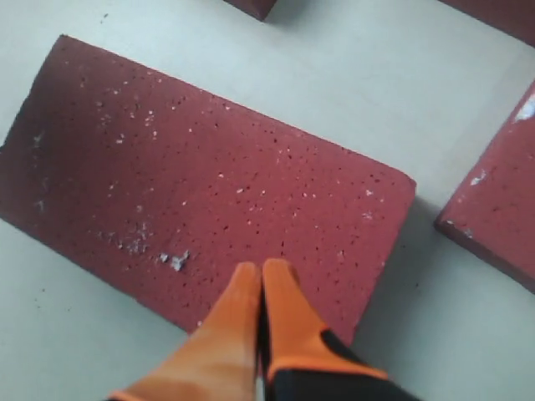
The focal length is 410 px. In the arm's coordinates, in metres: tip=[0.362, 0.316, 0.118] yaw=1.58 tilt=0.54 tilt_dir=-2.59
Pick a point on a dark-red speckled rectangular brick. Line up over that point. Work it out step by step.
Dark-red speckled rectangular brick: at (132, 169)
Spot straight below the gripper: (313, 265)
Error right in the picture ≈ -0.102 m
Error up in the picture ≈ 0.050 m
Picture right, in the arm's axes = (cos(yaw), sin(yaw)) = (cos(1.58), sin(1.58)) = (-0.009, 1.000)
Picture up, in the arm's axes = (-sin(yaw), cos(yaw)) = (-1.000, -0.009)
Move = error right · picture right + error up · picture up = -0.102 · (-0.009, 1.000) + 0.050 · (-1.000, -0.009) = (-0.049, -0.102) m
New position = tip + move = (0.362, 0.316) + (-0.049, -0.102) = (0.313, 0.214) m
Length of the move = √((-0.049)² + (-0.102)²) = 0.113 m
Lined up before the move (within 0.02 m)? 0.113 ≥ 0.02, so no
